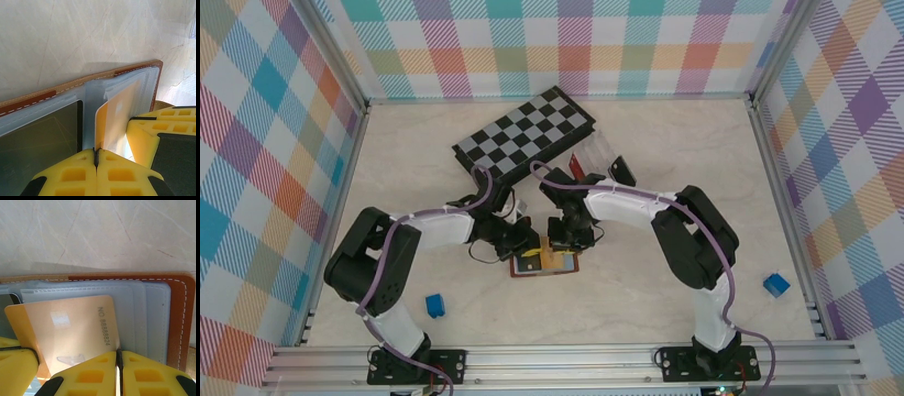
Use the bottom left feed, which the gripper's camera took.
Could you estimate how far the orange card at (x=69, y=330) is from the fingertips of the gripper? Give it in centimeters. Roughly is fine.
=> About 3 cm.
